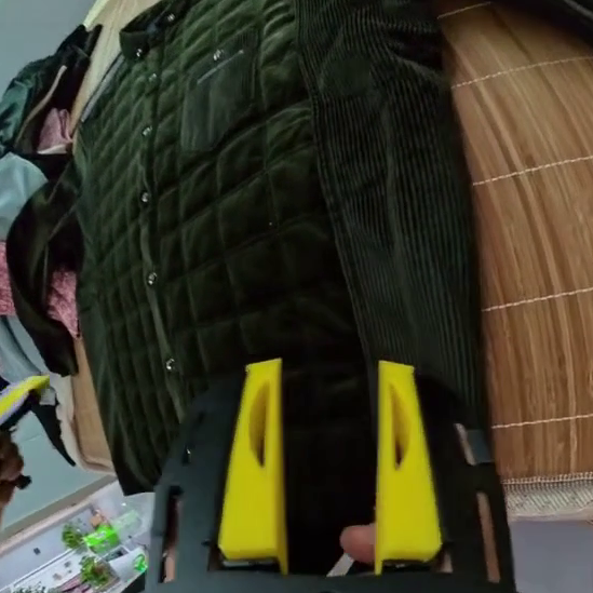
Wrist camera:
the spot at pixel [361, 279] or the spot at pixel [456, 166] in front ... The spot at pixel [456, 166].
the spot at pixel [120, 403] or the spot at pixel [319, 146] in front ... The spot at pixel [319, 146].
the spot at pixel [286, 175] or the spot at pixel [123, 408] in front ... The spot at pixel [286, 175].
